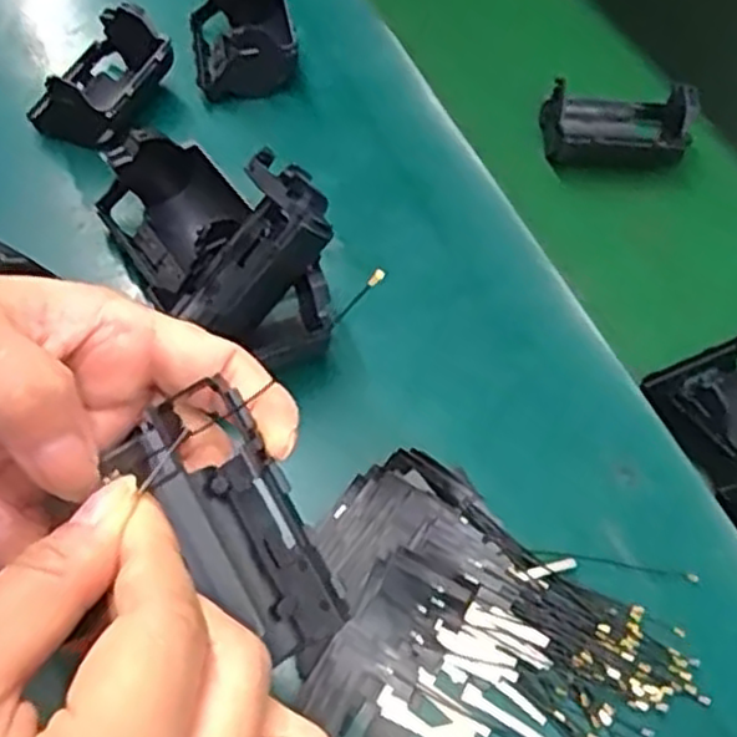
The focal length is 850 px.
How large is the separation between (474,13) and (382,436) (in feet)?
1.04

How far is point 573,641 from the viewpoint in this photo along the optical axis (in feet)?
0.94

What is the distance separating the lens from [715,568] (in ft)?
1.00

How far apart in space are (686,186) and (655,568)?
229mm

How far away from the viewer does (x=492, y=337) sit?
0.37m

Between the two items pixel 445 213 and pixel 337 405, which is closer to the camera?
pixel 337 405

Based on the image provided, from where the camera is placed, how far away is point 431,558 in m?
0.29

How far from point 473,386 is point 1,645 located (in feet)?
0.76

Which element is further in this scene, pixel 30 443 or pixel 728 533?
pixel 728 533

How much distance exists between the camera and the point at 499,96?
49.2 centimetres

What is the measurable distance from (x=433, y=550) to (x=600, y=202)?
0.833 feet

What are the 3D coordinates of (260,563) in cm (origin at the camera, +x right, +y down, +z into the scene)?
(-2.6, 4.8, 20.8)

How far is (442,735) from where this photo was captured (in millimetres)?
274

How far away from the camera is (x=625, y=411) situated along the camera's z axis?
0.34 m

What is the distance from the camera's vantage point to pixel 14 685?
15.3 cm

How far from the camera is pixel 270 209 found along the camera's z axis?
0.34m

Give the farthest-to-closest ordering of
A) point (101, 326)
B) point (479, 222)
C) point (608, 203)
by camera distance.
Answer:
point (608, 203)
point (479, 222)
point (101, 326)

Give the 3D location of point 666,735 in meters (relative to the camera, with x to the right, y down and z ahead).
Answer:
(0.095, 0.117, 0.277)

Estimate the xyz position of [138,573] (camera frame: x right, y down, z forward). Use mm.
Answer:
(-45, 40, 165)

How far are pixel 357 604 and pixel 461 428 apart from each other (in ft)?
0.29

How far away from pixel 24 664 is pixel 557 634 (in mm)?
186

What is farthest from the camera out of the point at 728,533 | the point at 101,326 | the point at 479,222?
the point at 479,222

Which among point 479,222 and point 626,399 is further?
point 479,222
